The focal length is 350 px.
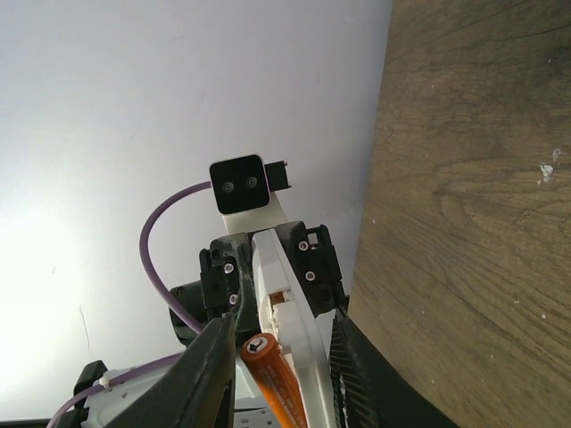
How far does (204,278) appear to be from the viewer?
25.7 cm

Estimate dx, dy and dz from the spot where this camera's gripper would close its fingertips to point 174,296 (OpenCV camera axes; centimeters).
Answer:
(-10.3, 4.2, 22.7)

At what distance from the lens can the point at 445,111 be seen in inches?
16.09

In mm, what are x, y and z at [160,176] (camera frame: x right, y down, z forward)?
(-223, -67, 628)

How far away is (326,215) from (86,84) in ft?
1.59

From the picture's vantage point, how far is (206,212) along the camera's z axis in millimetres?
655

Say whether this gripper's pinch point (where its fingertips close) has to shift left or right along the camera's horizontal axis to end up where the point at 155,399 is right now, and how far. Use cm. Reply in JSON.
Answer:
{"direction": "left", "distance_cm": 2.2}

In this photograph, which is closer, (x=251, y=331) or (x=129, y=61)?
(x=251, y=331)

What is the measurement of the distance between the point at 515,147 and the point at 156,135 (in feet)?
1.74

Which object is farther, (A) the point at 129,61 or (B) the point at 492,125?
(A) the point at 129,61

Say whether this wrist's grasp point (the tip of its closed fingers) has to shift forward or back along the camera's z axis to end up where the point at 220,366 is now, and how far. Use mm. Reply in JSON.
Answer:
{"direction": "back", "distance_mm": 23}

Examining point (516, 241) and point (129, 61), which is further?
point (129, 61)

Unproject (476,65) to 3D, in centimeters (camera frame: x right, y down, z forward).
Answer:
(20.2, -15.5, 36.0)

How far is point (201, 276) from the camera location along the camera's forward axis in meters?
0.26

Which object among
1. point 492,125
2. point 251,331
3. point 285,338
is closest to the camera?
point 285,338

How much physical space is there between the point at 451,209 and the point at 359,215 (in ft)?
1.06

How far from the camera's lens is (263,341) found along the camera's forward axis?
9.4cm

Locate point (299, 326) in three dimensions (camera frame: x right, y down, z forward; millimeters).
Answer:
(4, 31, 96)

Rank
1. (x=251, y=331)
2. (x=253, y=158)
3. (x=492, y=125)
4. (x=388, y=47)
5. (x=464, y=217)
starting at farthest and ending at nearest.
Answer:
(x=388, y=47)
(x=464, y=217)
(x=492, y=125)
(x=253, y=158)
(x=251, y=331)

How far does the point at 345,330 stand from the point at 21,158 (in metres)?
0.69

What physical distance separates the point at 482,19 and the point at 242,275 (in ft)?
1.20

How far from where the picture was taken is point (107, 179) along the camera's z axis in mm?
614

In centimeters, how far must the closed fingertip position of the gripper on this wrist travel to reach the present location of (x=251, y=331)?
15.0

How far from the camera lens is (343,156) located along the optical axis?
26.48 inches

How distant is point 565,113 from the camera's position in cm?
26.4

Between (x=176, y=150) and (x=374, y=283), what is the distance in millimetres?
415

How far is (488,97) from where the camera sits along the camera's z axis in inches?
13.47
